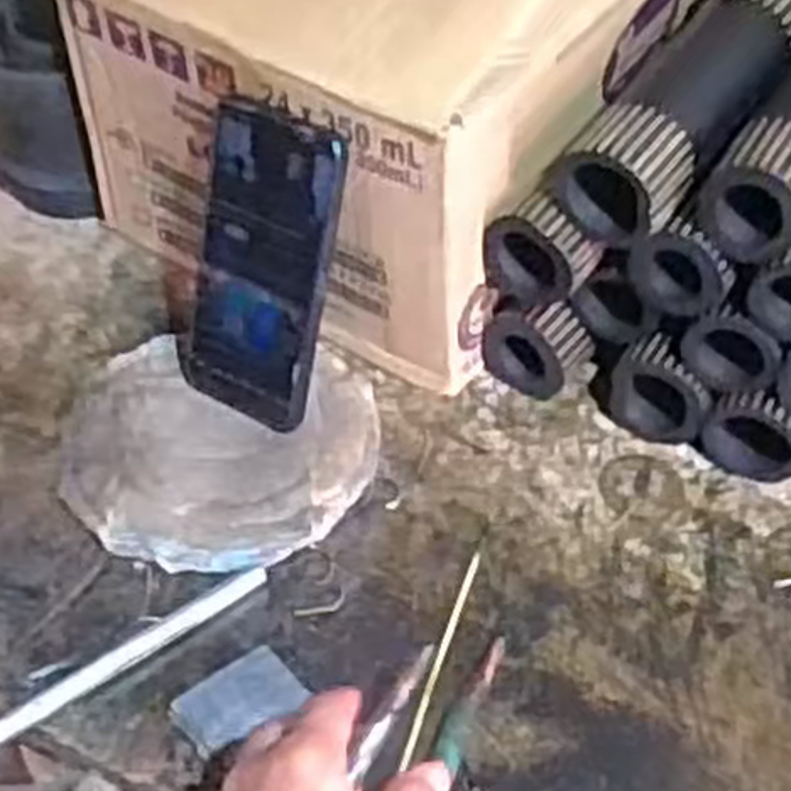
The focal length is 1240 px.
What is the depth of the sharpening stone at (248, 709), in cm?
59.3
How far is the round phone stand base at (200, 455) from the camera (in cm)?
68.2
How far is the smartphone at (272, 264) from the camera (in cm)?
64.8
